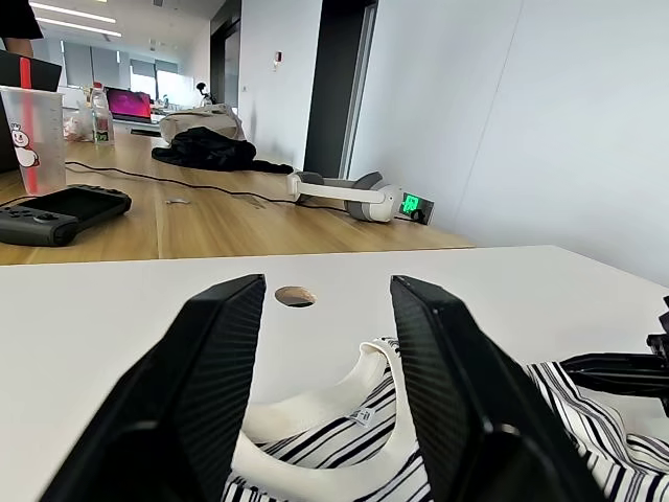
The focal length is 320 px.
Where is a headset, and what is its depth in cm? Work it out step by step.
Position in the image: (370, 199)
Opposite edges: (290, 197), (401, 197)
Size in pixels = 401 - 290 = 111 px
True size ≈ 28.7 cm
Depth = focal length × true size / size in pixels = 320 × 28.7 / 111 = 82.7 cm
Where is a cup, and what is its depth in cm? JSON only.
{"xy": [33, 112], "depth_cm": 49.2}
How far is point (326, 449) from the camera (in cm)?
18.9
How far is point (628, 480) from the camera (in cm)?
20.0
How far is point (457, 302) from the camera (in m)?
0.07
